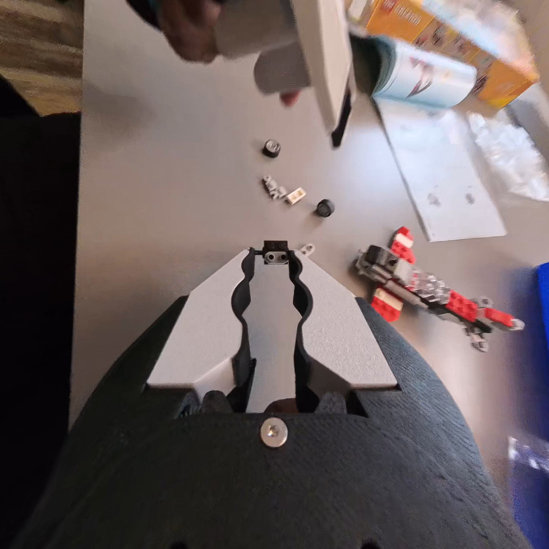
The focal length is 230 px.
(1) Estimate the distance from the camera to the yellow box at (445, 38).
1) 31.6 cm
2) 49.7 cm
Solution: 1
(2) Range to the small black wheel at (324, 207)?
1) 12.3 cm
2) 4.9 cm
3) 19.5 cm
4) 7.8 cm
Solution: 3
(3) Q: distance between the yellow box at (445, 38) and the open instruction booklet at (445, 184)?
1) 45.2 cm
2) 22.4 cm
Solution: 2
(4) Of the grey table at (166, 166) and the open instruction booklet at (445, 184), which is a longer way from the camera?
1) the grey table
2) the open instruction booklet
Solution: 2
